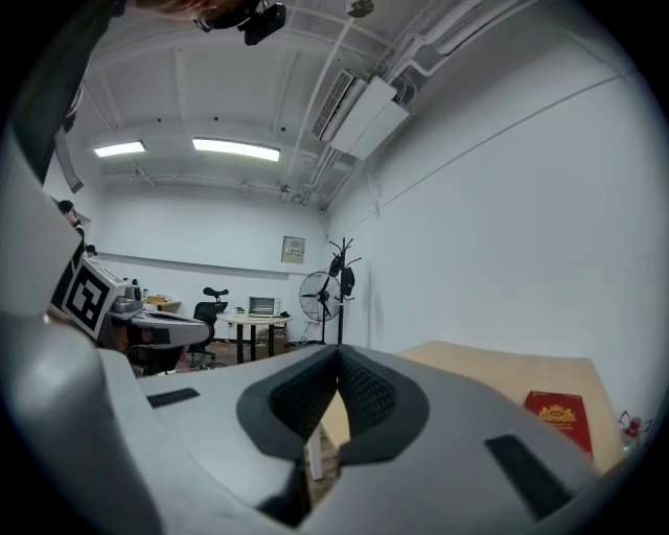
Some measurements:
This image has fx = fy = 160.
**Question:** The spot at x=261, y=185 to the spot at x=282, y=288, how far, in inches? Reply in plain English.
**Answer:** The straight-line distance between the spot at x=261, y=185 and the spot at x=282, y=288 is 77.9 inches.

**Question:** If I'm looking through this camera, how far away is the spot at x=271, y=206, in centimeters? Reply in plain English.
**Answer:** The camera is separated from the spot at x=271, y=206 by 291.1 centimeters.

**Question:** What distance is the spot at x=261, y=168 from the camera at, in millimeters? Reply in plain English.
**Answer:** The spot at x=261, y=168 lies at roughly 2372 millimeters from the camera.

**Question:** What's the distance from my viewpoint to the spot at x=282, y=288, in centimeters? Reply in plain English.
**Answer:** The spot at x=282, y=288 appears at a camera distance of 291.0 centimeters.

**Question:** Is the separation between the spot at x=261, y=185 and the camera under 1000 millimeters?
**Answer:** no

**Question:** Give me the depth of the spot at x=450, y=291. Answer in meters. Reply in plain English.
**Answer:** The distance from the camera to the spot at x=450, y=291 is 0.954 meters.

